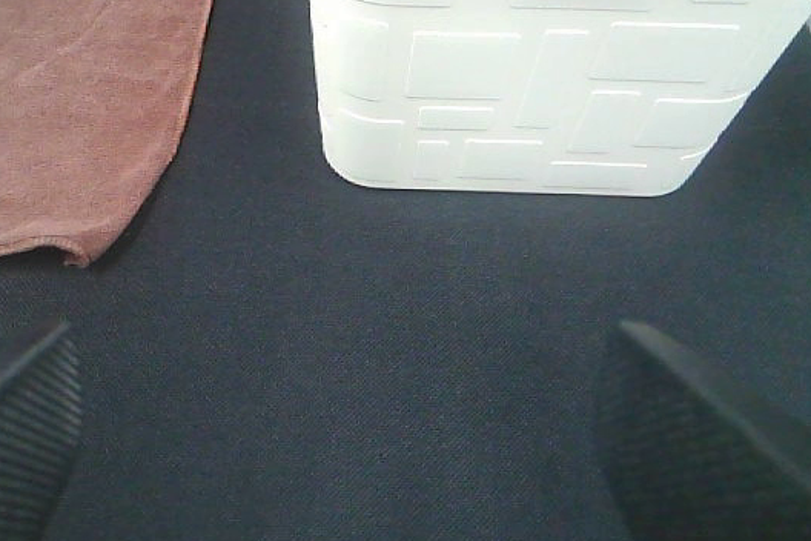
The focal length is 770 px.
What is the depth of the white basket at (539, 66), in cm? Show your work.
Physical size: about 20.4 cm
Edges: (311, 16), (808, 16)
Size in the image = 808 - 311 = 497 px
Depth = focal length * physical size / size in the image = 770 * 20.4 / 497 = 31.6 cm
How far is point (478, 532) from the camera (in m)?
0.31
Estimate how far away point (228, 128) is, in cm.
44.2
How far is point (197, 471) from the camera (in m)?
0.33
